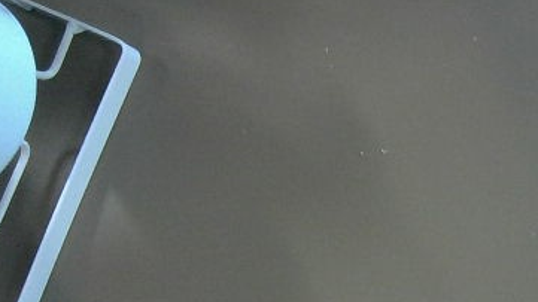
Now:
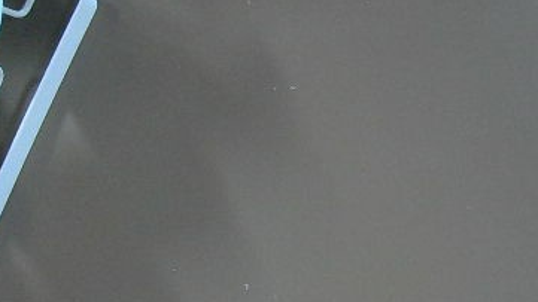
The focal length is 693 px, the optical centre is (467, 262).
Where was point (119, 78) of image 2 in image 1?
[171, 146]
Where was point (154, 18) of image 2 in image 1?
[210, 72]
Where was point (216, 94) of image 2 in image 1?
[291, 162]
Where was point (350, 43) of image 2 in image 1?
[451, 94]
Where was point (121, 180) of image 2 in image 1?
[179, 271]
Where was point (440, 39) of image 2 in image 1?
out of view
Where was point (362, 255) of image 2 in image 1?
out of view
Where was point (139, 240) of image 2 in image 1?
out of view
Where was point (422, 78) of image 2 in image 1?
out of view
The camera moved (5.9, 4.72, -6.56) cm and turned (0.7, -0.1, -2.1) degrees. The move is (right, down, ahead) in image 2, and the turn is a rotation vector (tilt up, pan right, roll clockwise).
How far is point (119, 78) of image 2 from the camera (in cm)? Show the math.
In image 1: (171, 146)
Lens distortion: small
Corrected for the turn = (171, 146) rotated by (-0.7, 0.1, 2.1) degrees = (177, 144)
Shift in y = 144 − 78 = 66 px
Pixels from centre = 144 − 262 = -118 px
Depth = (focal length × move down − pixels from centre × move ahead) / shift = (693 × 4.72 − (-118) × (-6.56)) / 66 = (3270.96 − 774.08) / 66 = 2496.88 / 66 = 37.8 cm
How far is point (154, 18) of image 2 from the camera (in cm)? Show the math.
In image 1: (210, 72)
Lens distortion: small
Corrected for the turn = (210, 72) rotated by (-0.7, 0.1, 2.1) degrees = (219, 72)
Shift in x = 219 − 154 = 65 px
Pixels from centre = 219 − 467 = -248 px
Depth = (focal length × move right − pixels from centre × move ahead) / shift = (693 × 5.9 − (-248) × (-6.56)) / 65 = (4088.7 − 1626.88) / 65 = 2461.82 / 65 = 37.9 cm
